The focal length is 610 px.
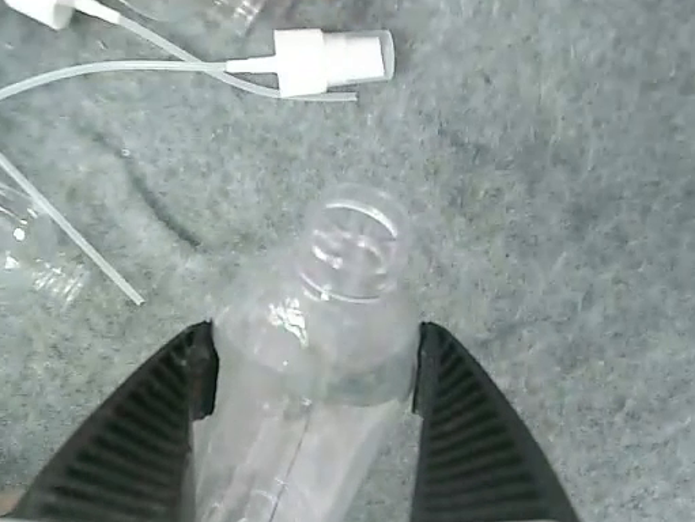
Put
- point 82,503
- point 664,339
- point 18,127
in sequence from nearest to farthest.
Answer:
point 82,503, point 18,127, point 664,339

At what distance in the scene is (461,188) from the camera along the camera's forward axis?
0.26 metres

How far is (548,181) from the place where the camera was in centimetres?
25.7

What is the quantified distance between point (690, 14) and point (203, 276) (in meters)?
0.22

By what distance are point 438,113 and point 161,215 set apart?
11.9cm

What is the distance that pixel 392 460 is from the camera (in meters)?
0.29

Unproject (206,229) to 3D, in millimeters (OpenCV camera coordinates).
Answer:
(-58, -13, 249)

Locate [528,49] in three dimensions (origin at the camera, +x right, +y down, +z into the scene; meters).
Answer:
(0.071, -0.083, 0.242)

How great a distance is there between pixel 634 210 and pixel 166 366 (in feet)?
0.72

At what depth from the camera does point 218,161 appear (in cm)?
24.2

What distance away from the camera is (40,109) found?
9.04 inches

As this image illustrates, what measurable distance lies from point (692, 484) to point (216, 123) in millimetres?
285

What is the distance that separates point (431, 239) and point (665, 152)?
0.10 metres

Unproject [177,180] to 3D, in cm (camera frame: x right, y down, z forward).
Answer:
(-6.8, -3.2, 24.3)

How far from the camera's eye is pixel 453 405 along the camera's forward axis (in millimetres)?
112

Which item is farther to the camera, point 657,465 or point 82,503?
point 657,465

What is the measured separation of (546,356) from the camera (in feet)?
0.92

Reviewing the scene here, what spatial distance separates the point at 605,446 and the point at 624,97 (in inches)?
6.38

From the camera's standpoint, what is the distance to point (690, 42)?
24.8 centimetres

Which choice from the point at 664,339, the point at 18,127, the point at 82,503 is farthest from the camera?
the point at 664,339

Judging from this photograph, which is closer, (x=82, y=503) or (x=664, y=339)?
(x=82, y=503)

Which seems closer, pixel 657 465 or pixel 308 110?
pixel 308 110

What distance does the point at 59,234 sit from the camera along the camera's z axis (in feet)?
0.80
